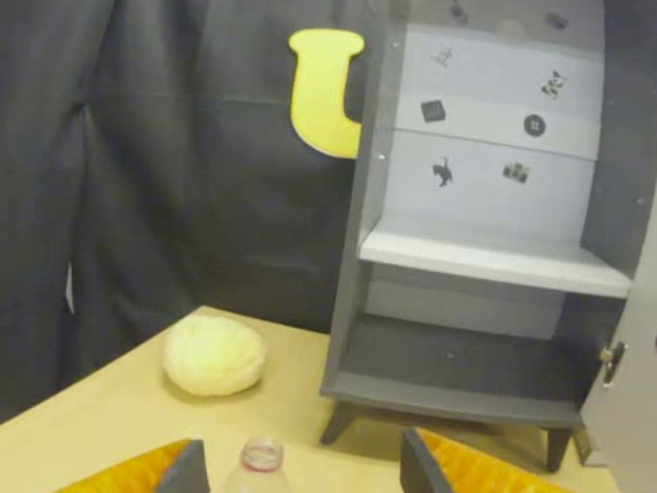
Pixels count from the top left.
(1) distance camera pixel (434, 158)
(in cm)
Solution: Estimated at 77 centimeters.
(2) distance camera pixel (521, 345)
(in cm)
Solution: Estimated at 74 centimeters.
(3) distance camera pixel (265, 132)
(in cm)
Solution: Estimated at 97 centimeters.
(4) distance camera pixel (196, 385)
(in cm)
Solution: Estimated at 70 centimeters.
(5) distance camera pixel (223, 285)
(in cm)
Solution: Estimated at 107 centimeters.
